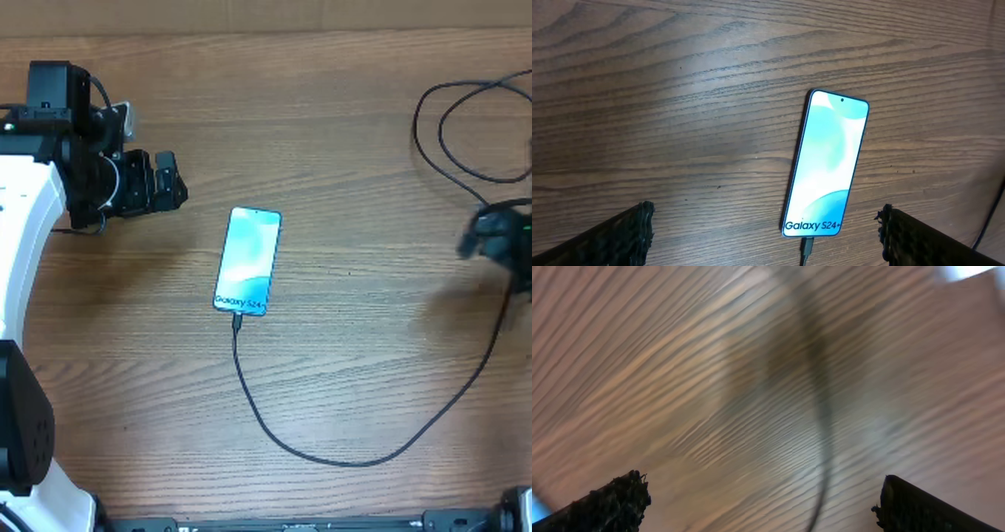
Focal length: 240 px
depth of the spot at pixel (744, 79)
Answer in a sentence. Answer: In camera coordinates, the spot at pixel (744, 79) has a depth of 21.6cm.
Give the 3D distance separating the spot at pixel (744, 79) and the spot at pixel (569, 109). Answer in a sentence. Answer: The segment joining the spot at pixel (744, 79) and the spot at pixel (569, 109) has a length of 13.4cm.
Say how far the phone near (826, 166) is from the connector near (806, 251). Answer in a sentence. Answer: The vector from the phone near (826, 166) to the connector near (806, 251) has a length of 10.1cm.
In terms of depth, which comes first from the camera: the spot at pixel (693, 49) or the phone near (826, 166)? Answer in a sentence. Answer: Looking at the spot at pixel (693, 49) and the phone near (826, 166), what sits nearer the lens is the spot at pixel (693, 49).
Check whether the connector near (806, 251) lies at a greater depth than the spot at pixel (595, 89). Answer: yes
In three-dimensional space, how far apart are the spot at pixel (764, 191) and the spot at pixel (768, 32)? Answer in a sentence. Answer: The real-world distance between the spot at pixel (764, 191) and the spot at pixel (768, 32) is approximately 15.3cm.
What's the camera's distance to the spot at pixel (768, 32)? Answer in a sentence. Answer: In camera coordinates, the spot at pixel (768, 32) has a depth of 21.6cm.
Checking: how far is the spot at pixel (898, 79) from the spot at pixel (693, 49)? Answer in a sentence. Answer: The spot at pixel (693, 49) lies at a distance from the spot at pixel (898, 79) of about 22.9cm.
